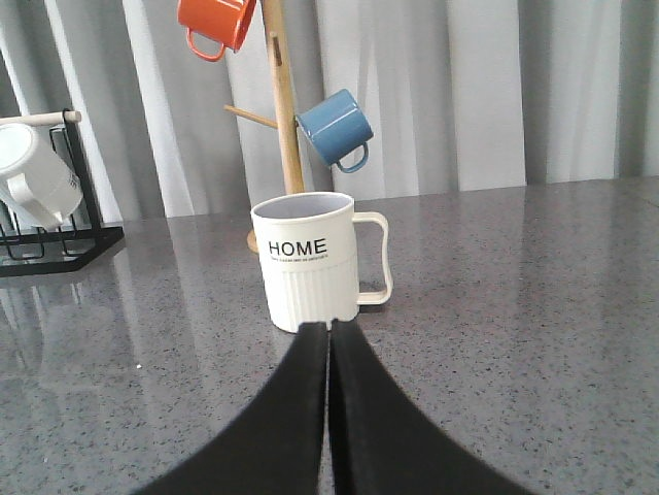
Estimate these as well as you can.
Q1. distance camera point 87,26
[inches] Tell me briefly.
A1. Along the camera's viewing axis, point 87,26 is 28.7 inches out.

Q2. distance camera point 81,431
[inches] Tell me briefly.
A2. Along the camera's viewing axis, point 81,431 is 12.4 inches out.

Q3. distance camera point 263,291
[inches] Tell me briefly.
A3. Along the camera's viewing axis, point 263,291 is 19.2 inches out.

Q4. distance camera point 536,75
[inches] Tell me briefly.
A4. Along the camera's viewing axis, point 536,75 is 27.7 inches out.

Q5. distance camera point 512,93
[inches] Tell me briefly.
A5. Along the camera's viewing axis, point 512,93 is 27.4 inches out.

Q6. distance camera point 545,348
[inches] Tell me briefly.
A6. Along the camera's viewing axis, point 545,348 is 13.7 inches out.

